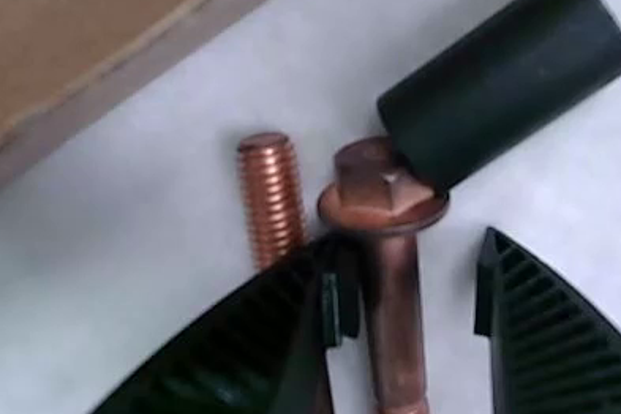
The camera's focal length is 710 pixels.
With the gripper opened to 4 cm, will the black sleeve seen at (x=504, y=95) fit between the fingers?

Yep

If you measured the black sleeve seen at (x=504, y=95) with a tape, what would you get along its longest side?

close to 3.7 cm

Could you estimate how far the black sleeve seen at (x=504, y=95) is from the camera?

Roughly 10.3 cm from the viewpoint.

